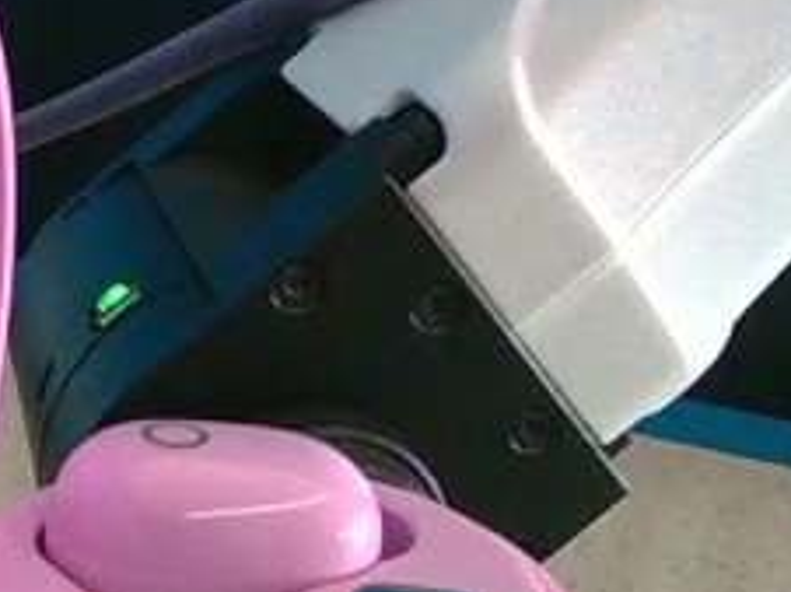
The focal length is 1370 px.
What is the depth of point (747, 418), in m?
0.723
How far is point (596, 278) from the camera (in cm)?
16.1
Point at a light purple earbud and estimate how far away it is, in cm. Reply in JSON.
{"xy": [180, 516], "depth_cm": 7.6}
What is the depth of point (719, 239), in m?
0.166
